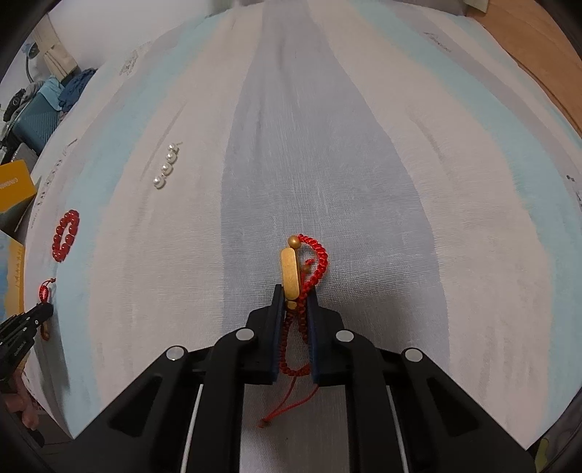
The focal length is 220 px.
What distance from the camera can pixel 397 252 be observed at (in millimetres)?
136

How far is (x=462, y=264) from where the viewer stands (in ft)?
0.418

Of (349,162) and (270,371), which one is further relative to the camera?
(349,162)

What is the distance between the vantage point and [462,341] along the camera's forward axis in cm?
10.8

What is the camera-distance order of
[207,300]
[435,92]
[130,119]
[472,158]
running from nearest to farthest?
[207,300]
[472,158]
[435,92]
[130,119]

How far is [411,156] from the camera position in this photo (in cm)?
16.6

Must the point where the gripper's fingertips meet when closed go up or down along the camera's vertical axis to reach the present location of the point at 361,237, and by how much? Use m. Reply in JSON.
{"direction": "up", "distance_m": 0.036}

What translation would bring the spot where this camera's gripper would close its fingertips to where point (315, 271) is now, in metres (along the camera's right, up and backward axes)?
(0.010, 0.016, -0.001)

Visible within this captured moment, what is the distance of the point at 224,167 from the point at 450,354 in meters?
0.224

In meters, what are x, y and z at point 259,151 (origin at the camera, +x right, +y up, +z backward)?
(-0.032, 0.074, -0.182)

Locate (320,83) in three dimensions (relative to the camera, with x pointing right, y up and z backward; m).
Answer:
(0.028, 0.189, -0.228)

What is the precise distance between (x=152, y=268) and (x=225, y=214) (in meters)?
0.073

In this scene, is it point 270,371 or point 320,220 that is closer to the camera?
point 270,371

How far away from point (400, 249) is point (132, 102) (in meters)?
0.528

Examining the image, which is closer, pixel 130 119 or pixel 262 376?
pixel 262 376

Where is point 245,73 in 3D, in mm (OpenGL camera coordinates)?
(-77, 246, -265)

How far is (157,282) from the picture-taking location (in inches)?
5.61

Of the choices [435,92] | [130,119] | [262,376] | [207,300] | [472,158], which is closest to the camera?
[262,376]

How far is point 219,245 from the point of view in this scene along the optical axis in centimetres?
14.9

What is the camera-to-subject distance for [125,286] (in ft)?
0.470

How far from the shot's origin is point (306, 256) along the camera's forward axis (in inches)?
5.50

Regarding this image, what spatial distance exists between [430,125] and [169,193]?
265 mm

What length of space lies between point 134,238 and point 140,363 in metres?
0.107

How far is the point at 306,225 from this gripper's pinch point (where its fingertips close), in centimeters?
4.9

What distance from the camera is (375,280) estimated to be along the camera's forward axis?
0.131 m

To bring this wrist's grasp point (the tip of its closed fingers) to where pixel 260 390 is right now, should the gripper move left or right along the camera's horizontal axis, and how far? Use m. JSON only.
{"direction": "left", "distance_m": 0.023}
